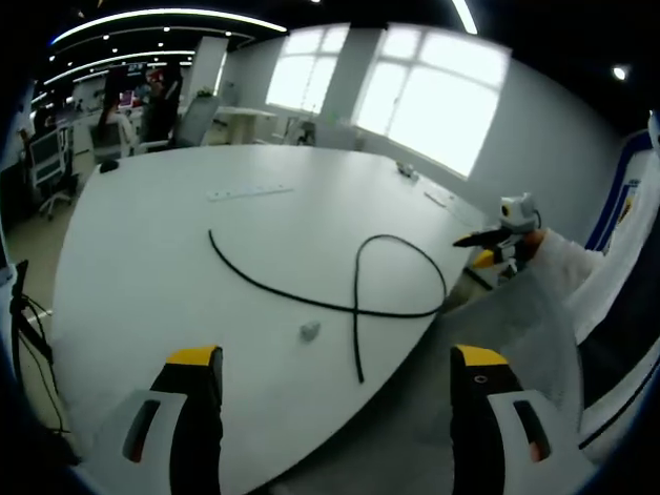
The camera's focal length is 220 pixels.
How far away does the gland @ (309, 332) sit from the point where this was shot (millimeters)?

311 millimeters.

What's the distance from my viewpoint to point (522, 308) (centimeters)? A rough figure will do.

22 centimeters.

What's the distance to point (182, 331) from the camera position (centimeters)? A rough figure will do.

25 centimeters.

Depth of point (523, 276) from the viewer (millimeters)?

264 millimeters.

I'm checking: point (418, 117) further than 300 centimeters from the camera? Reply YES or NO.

NO.

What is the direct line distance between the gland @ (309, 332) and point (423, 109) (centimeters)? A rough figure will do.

272 centimeters.

